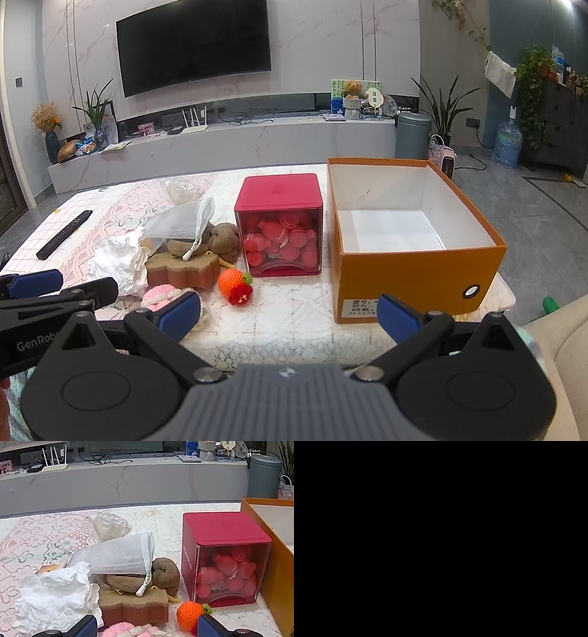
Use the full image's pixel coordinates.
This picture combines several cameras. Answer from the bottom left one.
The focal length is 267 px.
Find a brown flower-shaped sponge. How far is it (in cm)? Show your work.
Location: (133, 607)
Endpoints: (99, 606), (168, 606)
Span in the image = 168 - 99 = 69 px
Real span ≈ 9.1 cm
Depth = focal length × real span / span in the image = 267 × 9.1 / 69 = 35.2 cm
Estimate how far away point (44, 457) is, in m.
1.827
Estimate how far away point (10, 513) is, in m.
1.838
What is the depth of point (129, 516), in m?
0.713
